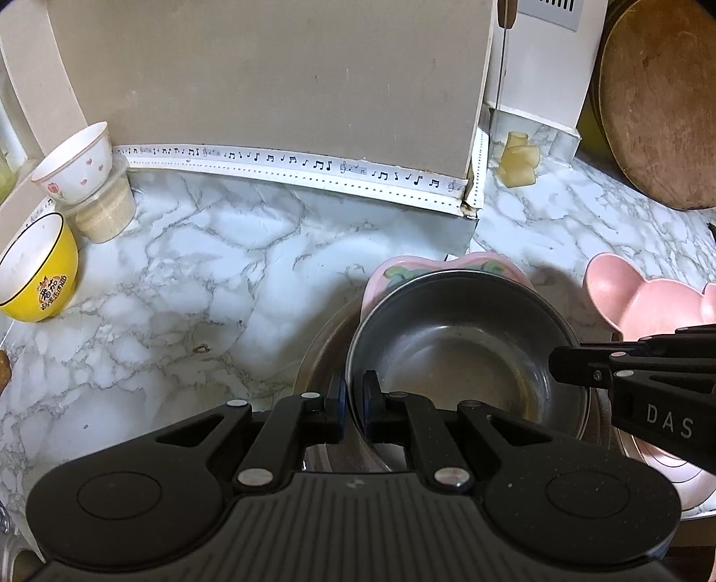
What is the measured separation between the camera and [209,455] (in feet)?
0.21

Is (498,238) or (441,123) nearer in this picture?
(441,123)

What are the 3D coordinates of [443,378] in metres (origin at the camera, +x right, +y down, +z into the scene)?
(0.050, 0.045, 0.180)

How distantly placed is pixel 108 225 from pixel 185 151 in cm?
13.2

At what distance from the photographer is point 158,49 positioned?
0.20 meters

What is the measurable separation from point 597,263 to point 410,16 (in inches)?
8.69

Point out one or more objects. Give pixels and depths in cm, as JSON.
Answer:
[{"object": "steel bowl", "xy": [466, 354], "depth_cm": 18.4}]

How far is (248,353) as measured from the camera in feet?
0.80

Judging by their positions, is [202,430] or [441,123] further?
[441,123]

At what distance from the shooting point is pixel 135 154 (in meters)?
0.33

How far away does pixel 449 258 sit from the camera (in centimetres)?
28.2

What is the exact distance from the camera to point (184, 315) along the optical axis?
0.865 ft

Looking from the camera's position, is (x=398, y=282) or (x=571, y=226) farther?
(x=571, y=226)

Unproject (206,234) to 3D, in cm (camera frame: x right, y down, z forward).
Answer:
(-15.3, -6.6, 31.9)

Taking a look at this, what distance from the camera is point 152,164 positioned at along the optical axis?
0.32 m

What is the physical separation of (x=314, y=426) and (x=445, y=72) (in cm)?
21.0

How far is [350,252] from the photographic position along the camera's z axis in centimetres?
29.7

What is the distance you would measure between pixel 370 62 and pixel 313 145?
9.4cm
